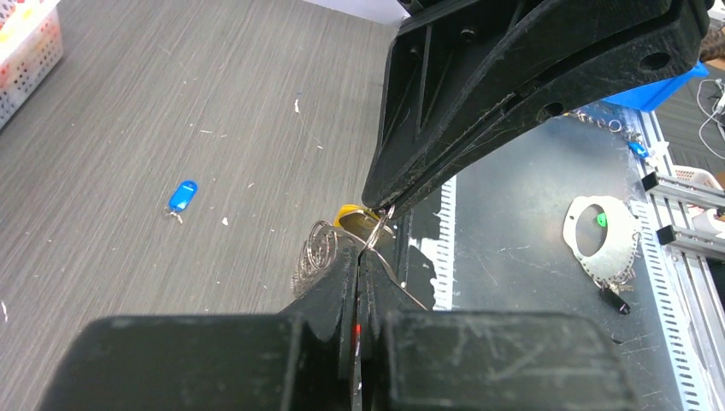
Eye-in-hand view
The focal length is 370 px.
Query: Give me the range from the camera to the spot at (592, 169). (in centimetres)
Result: 68.3
Query: between the yellow key at (349, 214) and the blue key at (181, 196) which is further from camera
Result: blue key
Query: Depth of the spot at (570, 310) from the viewer, in centimetres?
Result: 53.1
Query: What's the depth to the spot at (691, 101), in centimetres?
Result: 237.9
Query: Compute the norm of the vector from the blue key at (181, 196) to the yellow key at (349, 214). (in centimetres)
Result: 40.5
Query: How far into the scene is the spot at (663, 288), counting from the camera, in centimetres?
Result: 58.5
Query: Give me the range from the camera to the spot at (704, 107). (in centimetres)
Result: 237.2
Query: distance from camera to the spot at (157, 59), in centimetres?
Result: 59.8
